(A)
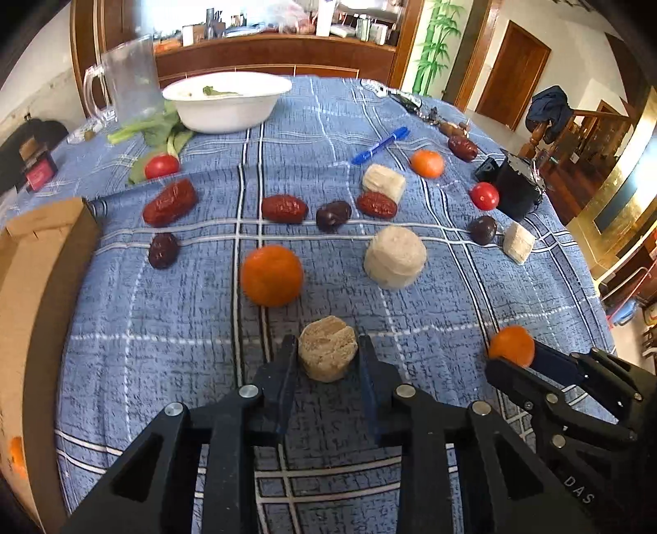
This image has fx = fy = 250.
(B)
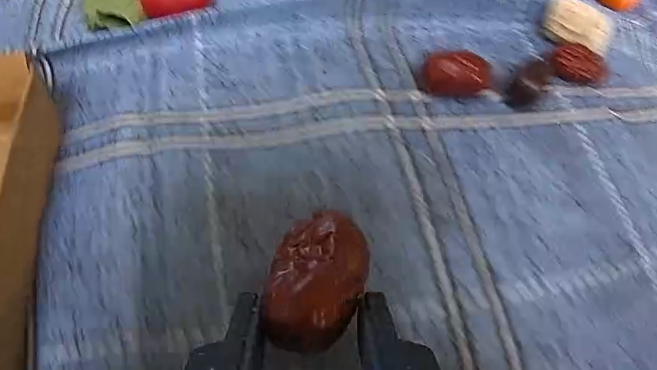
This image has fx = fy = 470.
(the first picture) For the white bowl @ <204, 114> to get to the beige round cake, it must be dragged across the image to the right.
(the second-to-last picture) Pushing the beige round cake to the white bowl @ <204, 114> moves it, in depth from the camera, farther
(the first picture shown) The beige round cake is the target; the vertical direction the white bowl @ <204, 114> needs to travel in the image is down.
